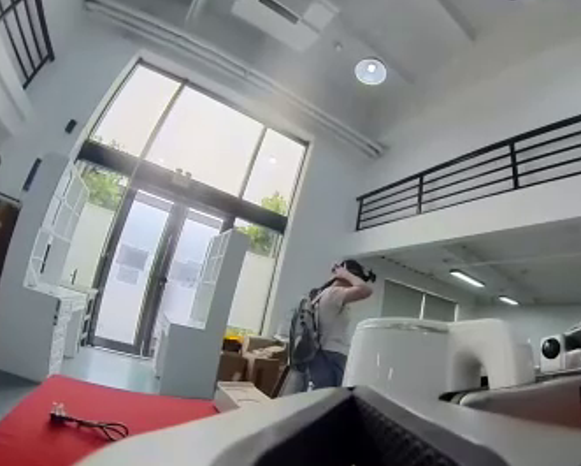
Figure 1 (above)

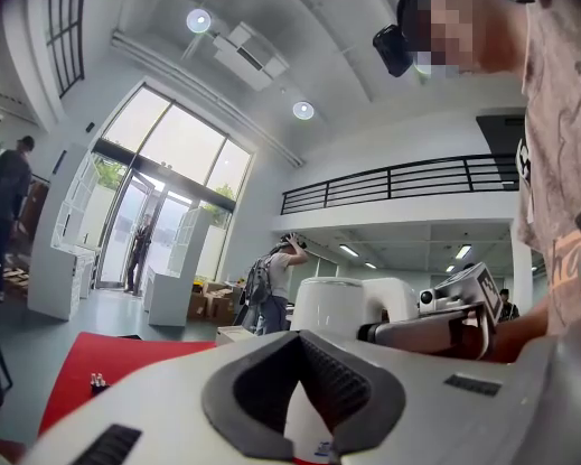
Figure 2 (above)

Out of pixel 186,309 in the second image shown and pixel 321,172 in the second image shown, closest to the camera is pixel 186,309 in the second image shown.
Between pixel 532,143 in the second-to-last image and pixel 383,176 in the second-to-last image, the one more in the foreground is pixel 532,143 in the second-to-last image.
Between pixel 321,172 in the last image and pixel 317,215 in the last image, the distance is 1.11 meters.
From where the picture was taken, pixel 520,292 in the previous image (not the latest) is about 3.80 meters away.
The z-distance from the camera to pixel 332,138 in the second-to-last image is 4.37 meters.
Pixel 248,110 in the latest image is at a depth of 3.29 meters.
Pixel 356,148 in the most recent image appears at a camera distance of 3.34 meters.
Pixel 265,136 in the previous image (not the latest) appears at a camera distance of 4.08 meters.
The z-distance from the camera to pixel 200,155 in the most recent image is 3.07 meters.
